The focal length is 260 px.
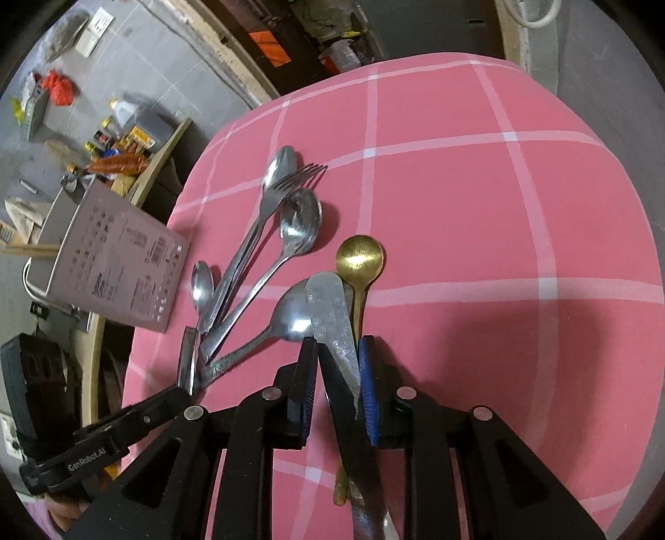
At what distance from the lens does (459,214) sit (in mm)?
122

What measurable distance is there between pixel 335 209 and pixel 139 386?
27.6 centimetres

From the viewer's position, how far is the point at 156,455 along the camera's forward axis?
0.046 m

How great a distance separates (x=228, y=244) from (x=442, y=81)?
23.4 cm

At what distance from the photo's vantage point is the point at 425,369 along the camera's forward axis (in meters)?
0.103

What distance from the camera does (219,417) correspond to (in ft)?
0.234

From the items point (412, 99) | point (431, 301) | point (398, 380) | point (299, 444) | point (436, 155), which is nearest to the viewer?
point (299, 444)

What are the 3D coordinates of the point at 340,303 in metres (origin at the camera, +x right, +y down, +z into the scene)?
(0.003, 0.011, 0.129)

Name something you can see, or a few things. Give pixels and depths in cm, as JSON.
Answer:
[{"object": "flat-handled utensil", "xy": [333, 316], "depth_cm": 12.7}, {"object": "gold spoon", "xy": [360, 260], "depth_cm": 13.2}]

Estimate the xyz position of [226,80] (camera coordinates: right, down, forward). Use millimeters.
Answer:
(-285, -530, 478)

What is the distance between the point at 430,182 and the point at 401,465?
5.96 inches

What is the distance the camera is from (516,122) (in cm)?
11.5

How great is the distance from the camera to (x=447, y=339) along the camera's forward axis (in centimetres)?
10.2

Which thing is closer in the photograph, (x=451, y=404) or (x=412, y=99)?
(x=451, y=404)

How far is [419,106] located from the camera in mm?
156

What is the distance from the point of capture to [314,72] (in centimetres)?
102.2

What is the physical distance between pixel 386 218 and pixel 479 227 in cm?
5.4

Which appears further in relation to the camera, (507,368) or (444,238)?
(444,238)
